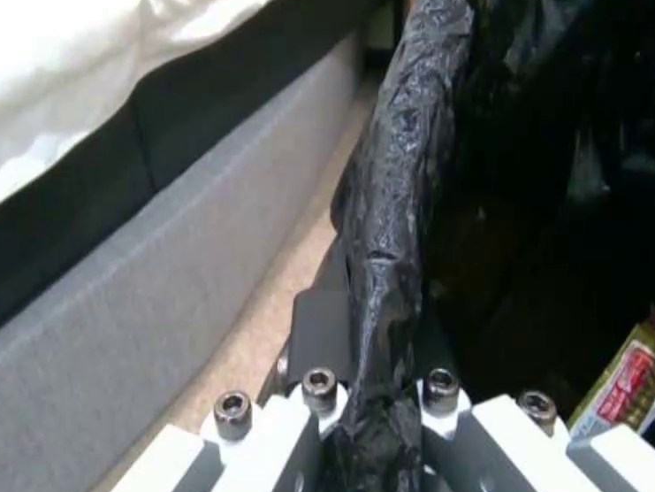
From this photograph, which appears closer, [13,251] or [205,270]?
[13,251]

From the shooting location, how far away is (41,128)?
1.061 ft

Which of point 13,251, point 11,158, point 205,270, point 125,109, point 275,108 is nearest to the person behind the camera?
point 11,158

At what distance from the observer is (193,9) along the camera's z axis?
0.437m

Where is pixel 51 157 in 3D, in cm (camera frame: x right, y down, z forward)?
(-22.2, -5.3, 34.4)

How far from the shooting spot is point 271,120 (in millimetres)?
667

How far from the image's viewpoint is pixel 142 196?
480 mm

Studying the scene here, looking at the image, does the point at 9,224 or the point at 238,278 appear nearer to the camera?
the point at 9,224

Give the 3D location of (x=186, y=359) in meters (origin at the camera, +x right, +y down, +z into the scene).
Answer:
(-0.181, 0.109, 0.544)

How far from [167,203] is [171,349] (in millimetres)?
133

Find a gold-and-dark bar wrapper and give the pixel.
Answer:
(642,380)

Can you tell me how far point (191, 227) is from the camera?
0.520 metres

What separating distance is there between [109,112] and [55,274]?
0.409ft

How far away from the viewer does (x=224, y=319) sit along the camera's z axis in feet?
1.975

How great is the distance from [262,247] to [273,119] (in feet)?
0.487

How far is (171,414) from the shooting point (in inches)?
20.71

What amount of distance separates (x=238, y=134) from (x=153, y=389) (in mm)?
279

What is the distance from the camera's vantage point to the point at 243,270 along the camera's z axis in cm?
63.0
